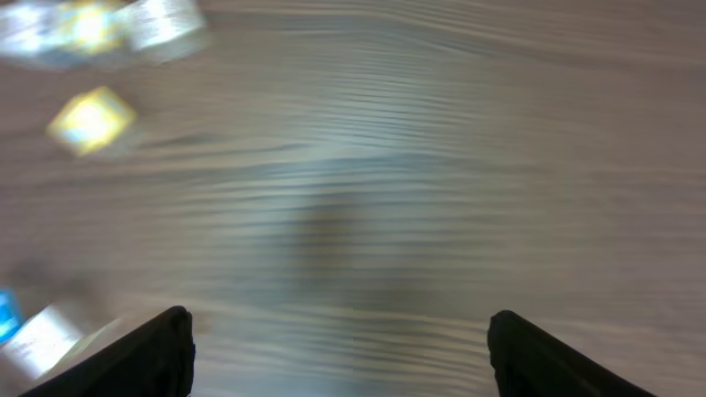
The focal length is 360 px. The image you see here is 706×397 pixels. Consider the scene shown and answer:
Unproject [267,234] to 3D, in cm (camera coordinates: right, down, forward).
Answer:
(-6.1, 2.8, 26.7)

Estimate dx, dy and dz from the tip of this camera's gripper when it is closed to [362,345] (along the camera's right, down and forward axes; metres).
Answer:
(0.010, 0.078, 0.175)

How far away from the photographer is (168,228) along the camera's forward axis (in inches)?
10.41

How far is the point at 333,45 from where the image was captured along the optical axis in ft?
0.886

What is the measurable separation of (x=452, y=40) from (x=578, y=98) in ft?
0.356

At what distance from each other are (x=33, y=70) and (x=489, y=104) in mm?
341

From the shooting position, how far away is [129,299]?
263mm

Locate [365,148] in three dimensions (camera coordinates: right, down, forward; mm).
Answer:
(12, -37, 270)

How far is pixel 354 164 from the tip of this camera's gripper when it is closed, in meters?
0.185

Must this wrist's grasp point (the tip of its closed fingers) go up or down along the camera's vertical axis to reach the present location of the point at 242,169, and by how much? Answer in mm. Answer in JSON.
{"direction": "up", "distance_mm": 56}

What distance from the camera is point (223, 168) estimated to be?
0.874 feet

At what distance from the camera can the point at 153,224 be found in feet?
0.867

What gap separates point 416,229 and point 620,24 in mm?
228

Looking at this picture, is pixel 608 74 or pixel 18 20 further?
pixel 608 74

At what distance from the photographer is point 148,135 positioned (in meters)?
0.264

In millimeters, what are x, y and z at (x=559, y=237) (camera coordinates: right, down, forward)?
(163, 32, 276)

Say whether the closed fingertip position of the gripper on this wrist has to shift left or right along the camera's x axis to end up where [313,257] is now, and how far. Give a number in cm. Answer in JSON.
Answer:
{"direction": "left", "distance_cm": 2.7}

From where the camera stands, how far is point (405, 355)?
0.890ft

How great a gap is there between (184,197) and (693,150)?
1.298 feet

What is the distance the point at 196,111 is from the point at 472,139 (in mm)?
209

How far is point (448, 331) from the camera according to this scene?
0.273 metres

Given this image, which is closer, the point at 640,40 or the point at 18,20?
the point at 18,20

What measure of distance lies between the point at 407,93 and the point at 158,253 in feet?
0.728

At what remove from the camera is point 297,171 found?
0.881 ft
